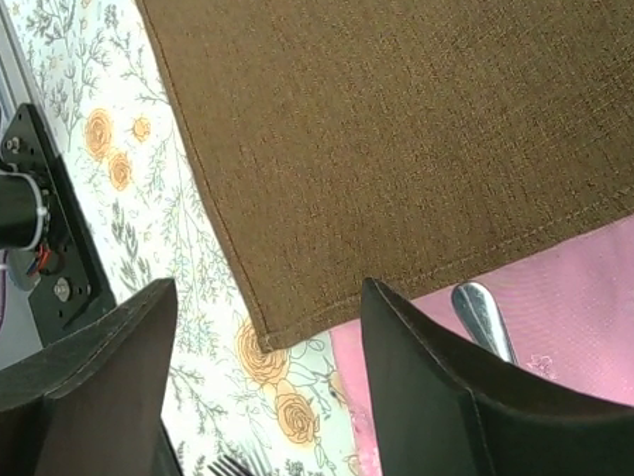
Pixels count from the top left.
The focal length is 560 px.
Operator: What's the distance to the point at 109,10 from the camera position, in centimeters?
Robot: about 38.9 centimeters
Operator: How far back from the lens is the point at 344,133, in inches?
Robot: about 10.6 inches
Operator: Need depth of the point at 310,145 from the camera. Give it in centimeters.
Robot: about 28.2 centimeters
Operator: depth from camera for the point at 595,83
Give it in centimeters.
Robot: about 20.3 centimeters
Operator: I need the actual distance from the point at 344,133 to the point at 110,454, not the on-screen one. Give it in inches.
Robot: about 8.1 inches
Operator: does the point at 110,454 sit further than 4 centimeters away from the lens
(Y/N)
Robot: Y
